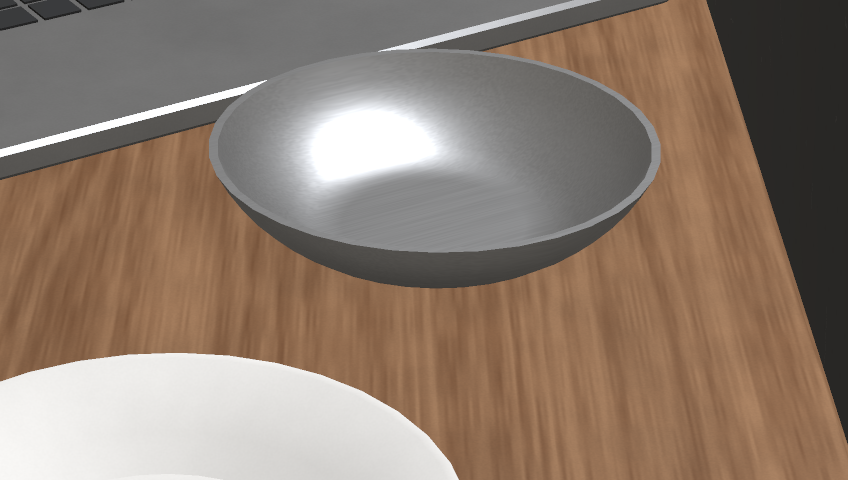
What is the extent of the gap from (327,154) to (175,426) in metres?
0.178

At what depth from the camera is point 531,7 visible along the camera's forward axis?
0.936 meters

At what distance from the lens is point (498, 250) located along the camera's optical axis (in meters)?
0.715

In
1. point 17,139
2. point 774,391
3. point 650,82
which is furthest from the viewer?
point 650,82

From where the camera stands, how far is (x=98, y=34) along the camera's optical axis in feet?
2.978

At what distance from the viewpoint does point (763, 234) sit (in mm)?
797

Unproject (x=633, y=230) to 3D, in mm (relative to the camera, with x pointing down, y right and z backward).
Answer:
(-3, 72, -798)

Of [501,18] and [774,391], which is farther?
[501,18]

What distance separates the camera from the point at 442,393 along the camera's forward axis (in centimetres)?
70.7

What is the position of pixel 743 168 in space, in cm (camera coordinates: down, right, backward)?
(-2.6, 11.6, -84.0)

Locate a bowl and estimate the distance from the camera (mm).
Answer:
[434, 164], 829 mm

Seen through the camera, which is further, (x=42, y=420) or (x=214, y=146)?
(x=214, y=146)

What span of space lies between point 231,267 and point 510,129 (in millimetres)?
122

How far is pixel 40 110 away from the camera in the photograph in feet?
2.782

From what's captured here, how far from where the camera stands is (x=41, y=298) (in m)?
0.754

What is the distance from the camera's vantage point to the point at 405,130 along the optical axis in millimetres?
836

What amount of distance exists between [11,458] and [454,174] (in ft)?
0.752

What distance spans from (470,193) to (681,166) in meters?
0.083
